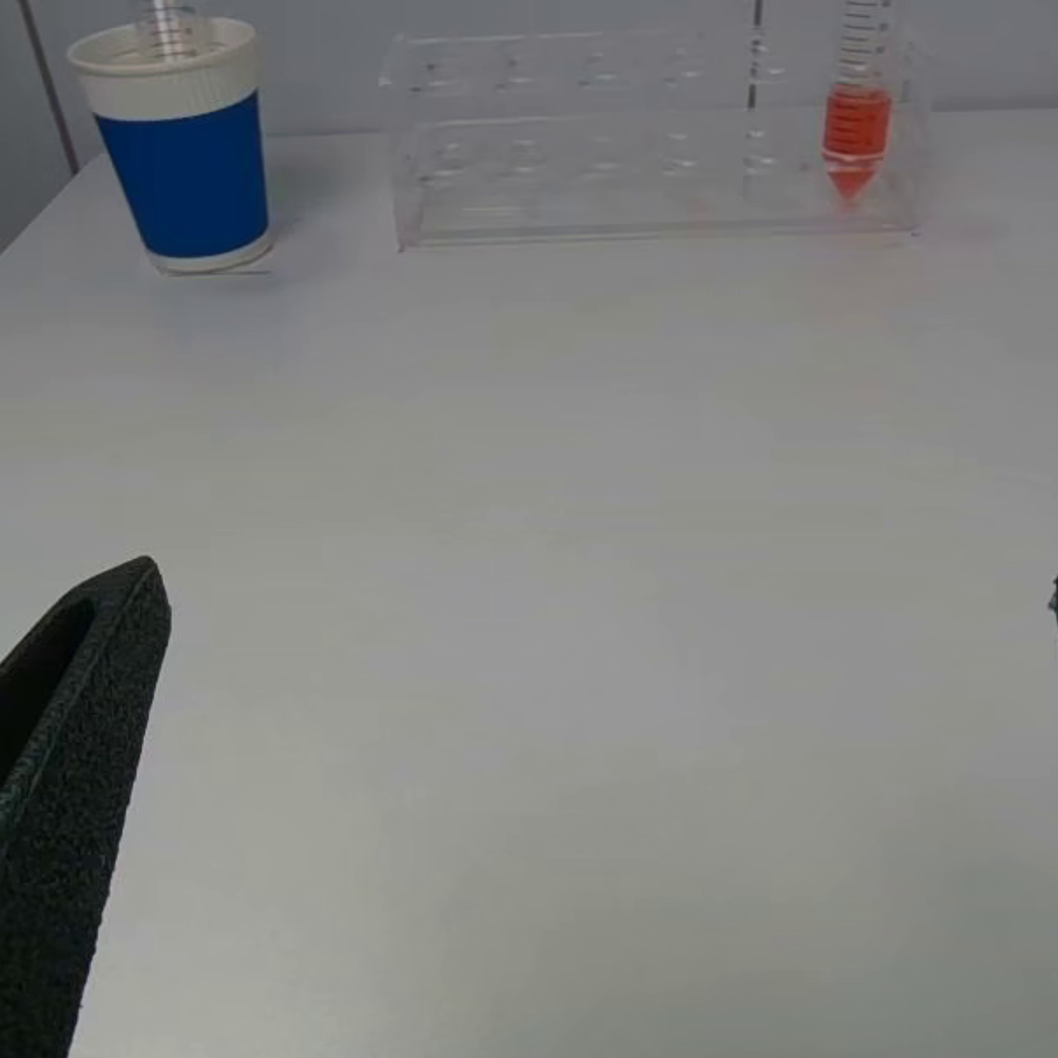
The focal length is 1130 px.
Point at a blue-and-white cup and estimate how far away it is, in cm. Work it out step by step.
Location: (183, 141)
Opposite edges: (114, 166), (259, 108)
Apparent size = sqrt((259 - 114)**2 + (166 - 108)**2) = 156 px
True size ~ 6.9 cm
Distance from the camera = focal length * true size / apparent size = 1130 * 6.9 / 156 = 50.0 cm
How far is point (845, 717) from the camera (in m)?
0.294
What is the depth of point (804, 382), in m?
0.423
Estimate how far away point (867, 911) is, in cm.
25.0
